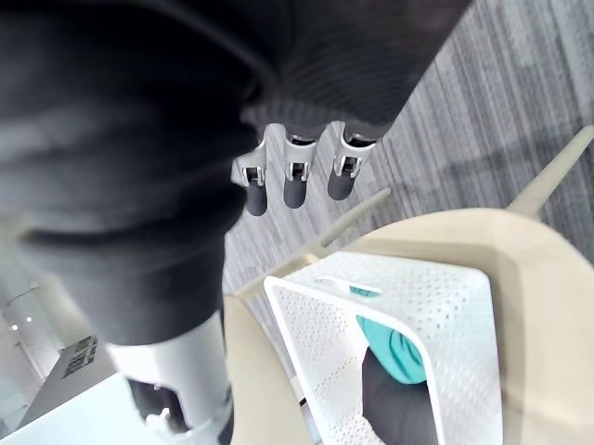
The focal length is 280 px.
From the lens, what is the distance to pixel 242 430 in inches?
20.04

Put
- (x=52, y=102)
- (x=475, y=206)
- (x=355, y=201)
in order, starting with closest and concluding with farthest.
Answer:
1. (x=52, y=102)
2. (x=475, y=206)
3. (x=355, y=201)

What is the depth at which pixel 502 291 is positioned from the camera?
0.274 m

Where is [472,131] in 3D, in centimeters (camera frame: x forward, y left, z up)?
(59.4, -39.5, 22.6)

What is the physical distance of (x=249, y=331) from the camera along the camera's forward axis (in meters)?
0.518

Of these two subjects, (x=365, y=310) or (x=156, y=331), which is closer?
(x=156, y=331)

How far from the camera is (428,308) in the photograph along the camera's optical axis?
10.23 inches

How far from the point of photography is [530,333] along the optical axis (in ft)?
0.893

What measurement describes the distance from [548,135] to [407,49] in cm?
64.3

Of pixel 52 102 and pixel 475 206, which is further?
pixel 475 206

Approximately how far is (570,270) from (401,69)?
10.58 inches

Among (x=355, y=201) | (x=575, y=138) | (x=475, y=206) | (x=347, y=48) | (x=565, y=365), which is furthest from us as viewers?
(x=355, y=201)

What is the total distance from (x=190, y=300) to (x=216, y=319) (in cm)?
1.2

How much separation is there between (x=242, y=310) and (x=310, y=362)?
0.150 meters

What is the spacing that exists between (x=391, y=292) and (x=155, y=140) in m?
0.294

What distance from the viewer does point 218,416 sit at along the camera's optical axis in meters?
0.081

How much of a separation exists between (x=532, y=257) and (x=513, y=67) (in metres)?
0.456

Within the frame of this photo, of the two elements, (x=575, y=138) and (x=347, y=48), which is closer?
(x=347, y=48)

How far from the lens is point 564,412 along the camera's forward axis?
0.281m

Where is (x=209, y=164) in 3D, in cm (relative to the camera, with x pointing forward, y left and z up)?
(5.4, 1.5, 1.4)

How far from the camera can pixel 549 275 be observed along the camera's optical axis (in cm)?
23.9

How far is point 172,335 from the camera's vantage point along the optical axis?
0.063 meters

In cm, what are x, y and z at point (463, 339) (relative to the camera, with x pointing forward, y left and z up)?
(26.0, -16.3, -9.7)
